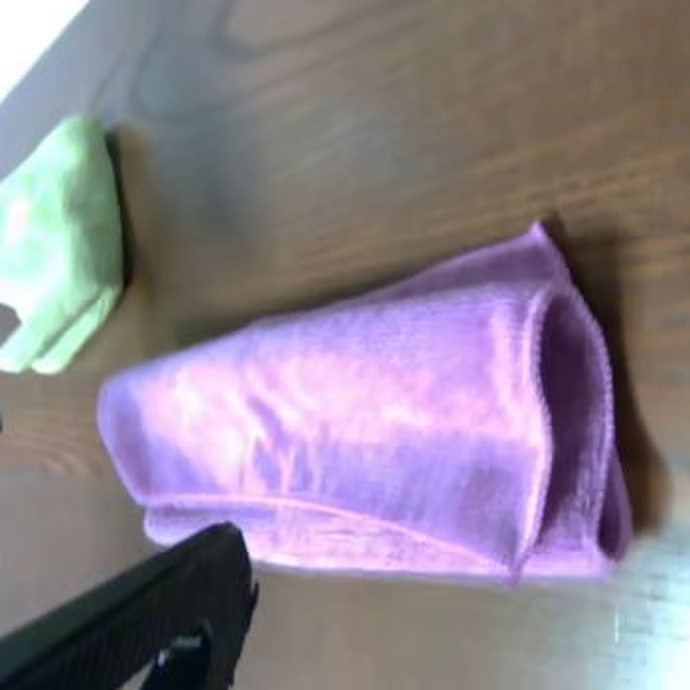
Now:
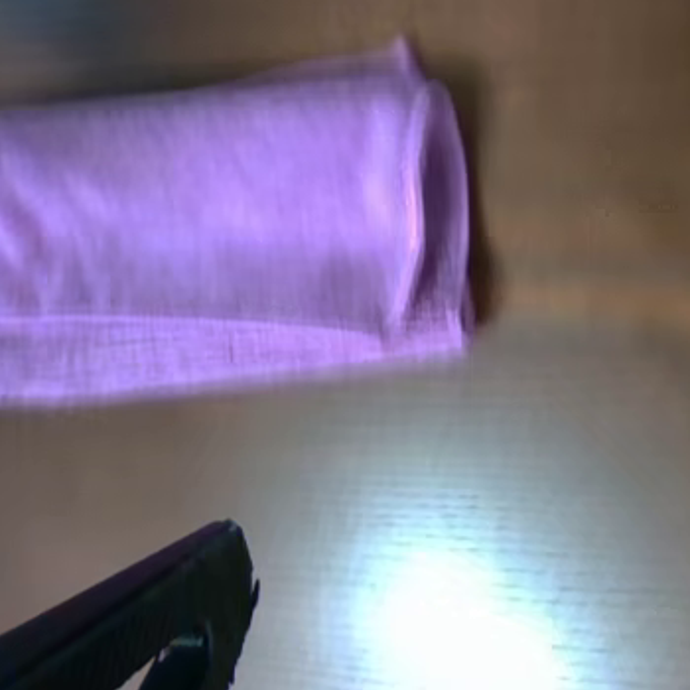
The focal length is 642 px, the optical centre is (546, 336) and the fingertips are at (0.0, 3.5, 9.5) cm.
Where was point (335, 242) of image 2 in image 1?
[479, 447]
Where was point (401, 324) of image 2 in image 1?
[533, 553]
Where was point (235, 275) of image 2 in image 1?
[406, 472]
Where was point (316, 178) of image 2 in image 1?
[457, 384]
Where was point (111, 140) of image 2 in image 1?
[309, 350]
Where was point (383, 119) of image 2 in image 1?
[502, 330]
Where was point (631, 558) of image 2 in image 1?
out of view
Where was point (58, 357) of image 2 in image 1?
[291, 537]
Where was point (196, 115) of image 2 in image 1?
[358, 331]
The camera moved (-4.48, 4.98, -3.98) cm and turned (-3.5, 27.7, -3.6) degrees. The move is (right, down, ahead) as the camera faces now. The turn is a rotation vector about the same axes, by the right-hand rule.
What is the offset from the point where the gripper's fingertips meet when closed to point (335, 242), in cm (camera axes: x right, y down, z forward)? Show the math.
Match in image 1: (479, 447)
Lens distortion: small
With the camera's turn undone = (479, 447) rotated by (3.5, -27.7, 3.6) degrees = (114, 408)
Parallax in x = 114 − 335 = -221 px
Pixels from centre = 114 − 546 = -432 px
Depth = (focal length × move right − pixels from centre × move ahead) / parallax = (642 × (-4.48) − (-432) × (-3.98)) / (-221) = (-2876.16 − 1719.36) / (-221) = -4595.52 / (-221) = 20.8 cm
Right of the camera = (x − centre x) × depth / focal length = (335 − 546) × 20.8 / 642 = -6.8 cm
Down from the camera = (y − centre y) × depth / focal length = (242 − 336) × 20.8 / 642 = -3.0 cm
Offset = (right, down, depth) − fingertips = (-6.8, -3.0, 20.8) − (0.0, 3.5, 9.5) = (-6.8, -6.5, 11.3) cm
Would the fingertips close on that exact spot? no
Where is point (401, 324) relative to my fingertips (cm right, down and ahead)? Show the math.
Match in image 1: (533, 553)
Lens distortion: small
With the camera's turn undone = (533, 553) rotated by (3.5, -27.7, 3.6) degrees = (181, 525)
Parallax in x = 181 − 401 = -220 px
Pixels from centre = 181 − 546 = -365 px
Depth = (focal length × move right − pixels from centre × move ahead) / parallax = (642 × (-4.48) − (-365) × (-3.98)) / (-220) = (-2876.16 − 1452.7) / (-220) = -4328.86 / (-220) = 19.7 cm
Right of the camera = (x − centre x) × depth / focal length = (401 − 546) × 19.7 / 642 = -4.4 cm
Down from the camera = (y − centre y) × depth / focal length = (324 − 336) × 19.7 / 642 = -0.4 cm
Offset = (right, down, depth) − fingertips = (-4.4, -0.4, 19.7) − (0.0, 3.5, 9.5) = (-4.4, -3.9, 10.2) cm
Would the fingertips close on that exact spot? no
